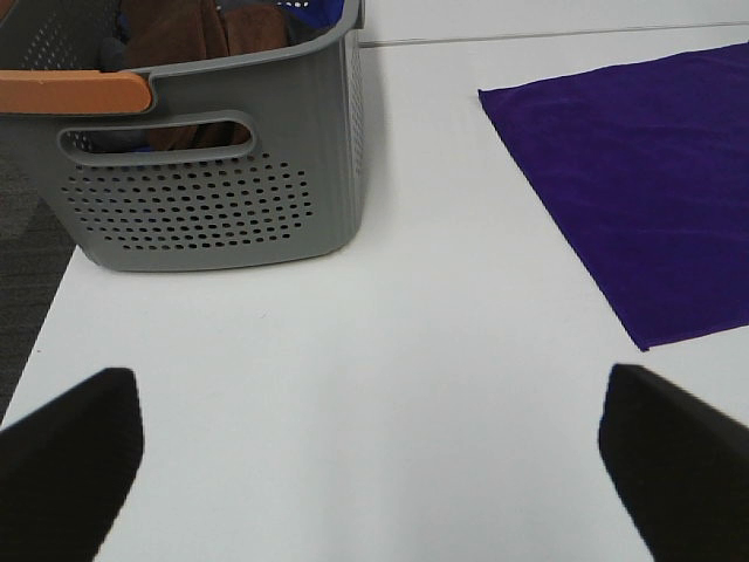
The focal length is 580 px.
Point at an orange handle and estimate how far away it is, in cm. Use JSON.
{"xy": [70, 93], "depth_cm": 31.3}
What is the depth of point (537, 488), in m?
0.33
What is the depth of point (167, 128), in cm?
34.8
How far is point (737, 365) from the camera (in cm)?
37.8
